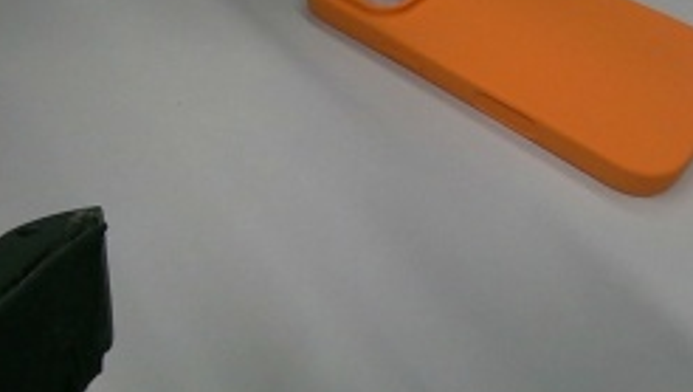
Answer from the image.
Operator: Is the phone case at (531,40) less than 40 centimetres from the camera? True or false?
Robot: true
